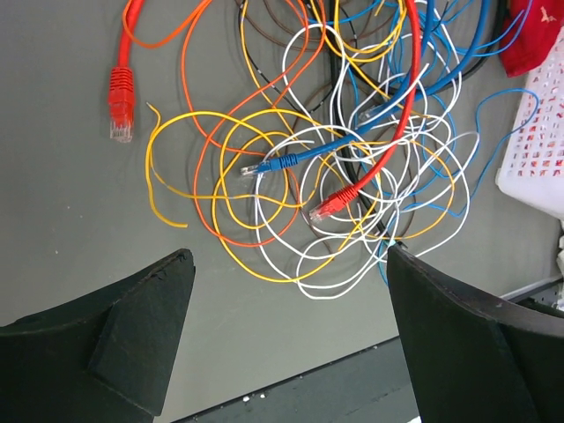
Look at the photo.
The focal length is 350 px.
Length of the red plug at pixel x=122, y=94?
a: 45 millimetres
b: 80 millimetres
a

